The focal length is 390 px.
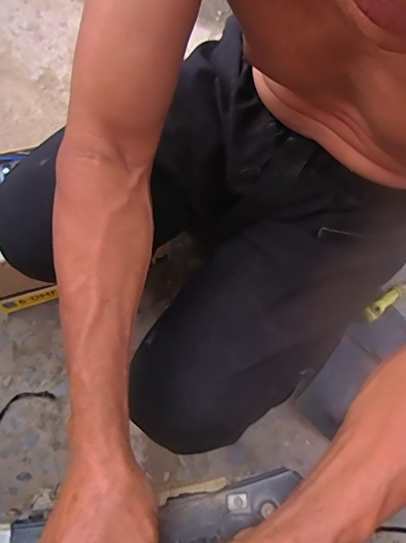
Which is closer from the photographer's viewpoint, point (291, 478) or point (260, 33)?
point (260, 33)

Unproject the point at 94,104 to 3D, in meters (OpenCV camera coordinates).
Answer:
(-0.079, -0.122, 0.279)

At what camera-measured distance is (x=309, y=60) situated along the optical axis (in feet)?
0.895

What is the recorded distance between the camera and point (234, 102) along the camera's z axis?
422mm

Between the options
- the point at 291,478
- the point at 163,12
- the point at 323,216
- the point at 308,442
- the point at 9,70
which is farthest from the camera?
the point at 9,70

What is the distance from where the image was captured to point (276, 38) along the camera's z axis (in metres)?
0.271

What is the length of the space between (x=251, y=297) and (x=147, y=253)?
0.134 metres

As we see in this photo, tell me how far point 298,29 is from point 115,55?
0.403ft

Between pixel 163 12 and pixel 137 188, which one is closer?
pixel 163 12

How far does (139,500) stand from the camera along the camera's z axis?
0.977ft

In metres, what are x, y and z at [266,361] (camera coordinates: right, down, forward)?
(0.065, 0.091, 0.411)

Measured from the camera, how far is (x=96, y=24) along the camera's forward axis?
0.252 m

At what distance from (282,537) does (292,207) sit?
0.966ft

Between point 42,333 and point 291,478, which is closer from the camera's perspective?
point 291,478

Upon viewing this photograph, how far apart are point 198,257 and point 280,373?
0.390 m

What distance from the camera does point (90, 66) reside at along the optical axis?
264 mm

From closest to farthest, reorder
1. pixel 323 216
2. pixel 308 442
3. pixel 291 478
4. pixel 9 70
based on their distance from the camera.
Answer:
pixel 291 478
pixel 323 216
pixel 308 442
pixel 9 70

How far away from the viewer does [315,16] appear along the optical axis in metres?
0.232

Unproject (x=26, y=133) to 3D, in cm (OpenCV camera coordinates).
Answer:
(-40.0, -31.4, 86.5)

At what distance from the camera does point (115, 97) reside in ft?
0.901

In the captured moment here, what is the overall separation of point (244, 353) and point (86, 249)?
0.197 metres

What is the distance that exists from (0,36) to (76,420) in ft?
3.471

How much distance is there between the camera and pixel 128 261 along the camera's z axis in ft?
1.079
